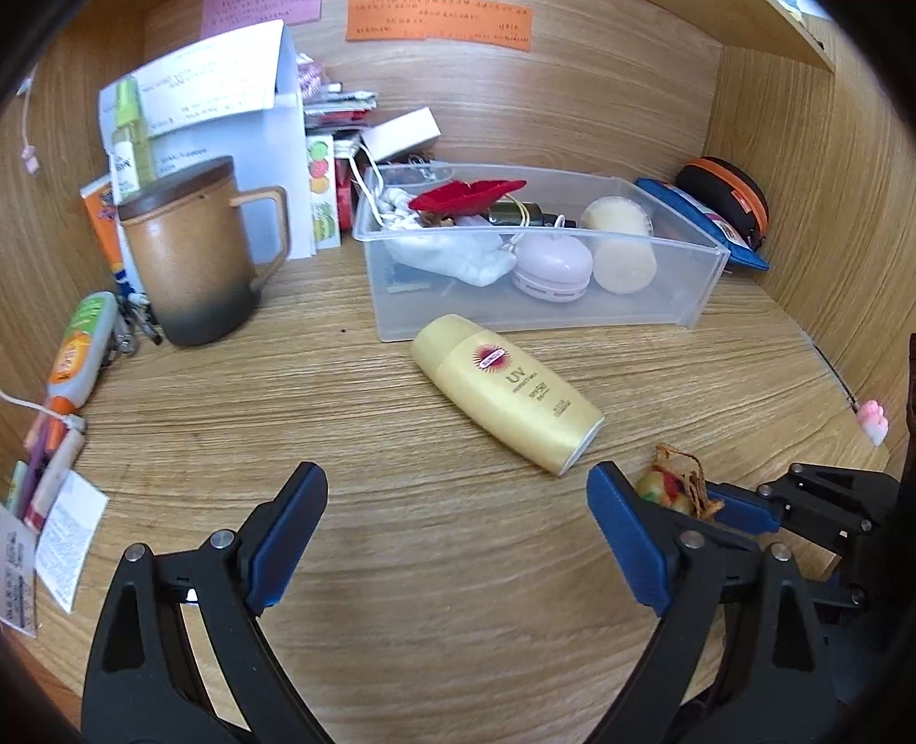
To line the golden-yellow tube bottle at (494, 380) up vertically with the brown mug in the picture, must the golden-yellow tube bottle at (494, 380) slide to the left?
yes

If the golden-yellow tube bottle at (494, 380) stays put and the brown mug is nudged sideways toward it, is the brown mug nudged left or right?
right

